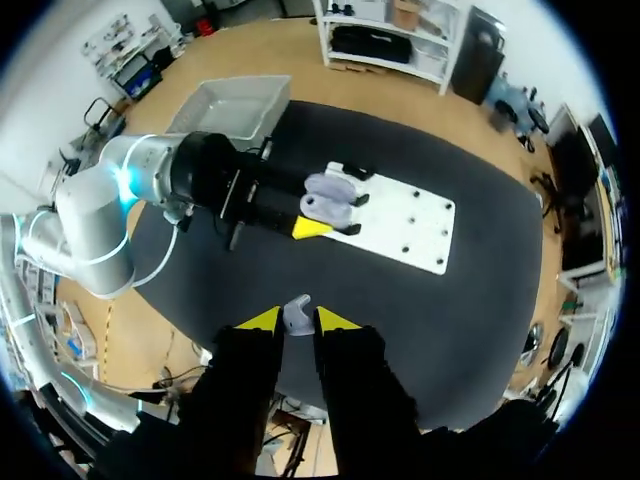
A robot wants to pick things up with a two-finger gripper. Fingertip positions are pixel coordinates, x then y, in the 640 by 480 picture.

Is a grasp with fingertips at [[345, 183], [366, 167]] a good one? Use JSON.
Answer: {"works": true}

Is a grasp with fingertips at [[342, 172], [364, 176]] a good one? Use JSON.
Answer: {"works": false, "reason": "finger_hits_object"}

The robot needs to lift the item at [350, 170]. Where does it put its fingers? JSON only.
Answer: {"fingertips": [[355, 186], [360, 165]]}

